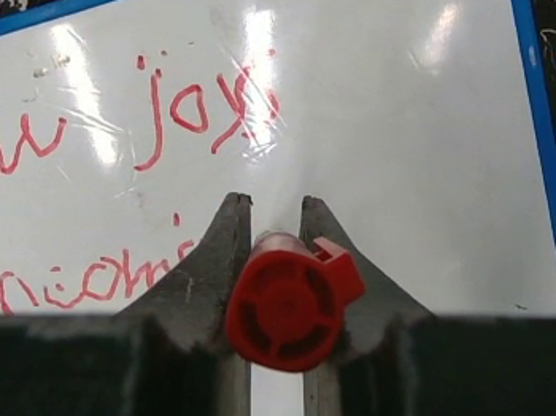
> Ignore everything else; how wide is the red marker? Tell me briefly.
The true width of the red marker is 1.4 cm.
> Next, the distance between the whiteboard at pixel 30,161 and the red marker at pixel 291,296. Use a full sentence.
Taking depth into account, the whiteboard at pixel 30,161 and the red marker at pixel 291,296 are 19.0 cm apart.
